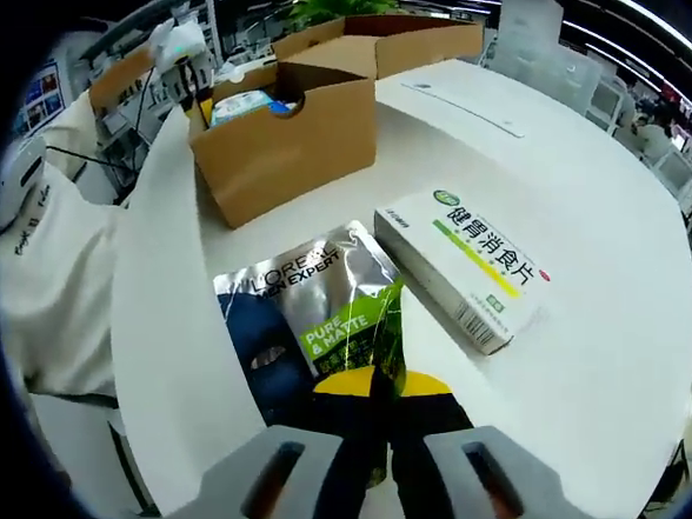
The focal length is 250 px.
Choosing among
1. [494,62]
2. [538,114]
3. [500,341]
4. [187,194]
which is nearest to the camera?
[500,341]

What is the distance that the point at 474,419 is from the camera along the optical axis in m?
0.102

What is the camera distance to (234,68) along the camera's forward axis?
1.133m

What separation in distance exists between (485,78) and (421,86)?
1.201ft

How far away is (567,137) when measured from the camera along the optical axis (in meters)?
0.298

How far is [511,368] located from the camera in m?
0.114

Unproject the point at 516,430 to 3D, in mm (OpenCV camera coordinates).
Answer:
(93, 100, 91)

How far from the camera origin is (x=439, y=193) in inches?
6.40

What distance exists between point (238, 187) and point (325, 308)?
117mm

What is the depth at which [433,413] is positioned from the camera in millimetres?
69

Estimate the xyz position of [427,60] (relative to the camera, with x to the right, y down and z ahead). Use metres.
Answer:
(0.069, -0.183, 0.164)

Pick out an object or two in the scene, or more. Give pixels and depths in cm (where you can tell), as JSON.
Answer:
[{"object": "counter", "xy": [590, 206]}, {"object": "foil pouch", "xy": [317, 323], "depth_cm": 13.5}]

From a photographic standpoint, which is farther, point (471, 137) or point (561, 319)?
point (471, 137)

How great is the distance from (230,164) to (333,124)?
87mm

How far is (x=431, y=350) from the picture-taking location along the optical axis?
0.130 m

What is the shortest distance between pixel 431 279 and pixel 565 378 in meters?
0.120

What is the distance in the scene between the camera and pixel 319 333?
0.131m

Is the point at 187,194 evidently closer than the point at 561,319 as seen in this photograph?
No
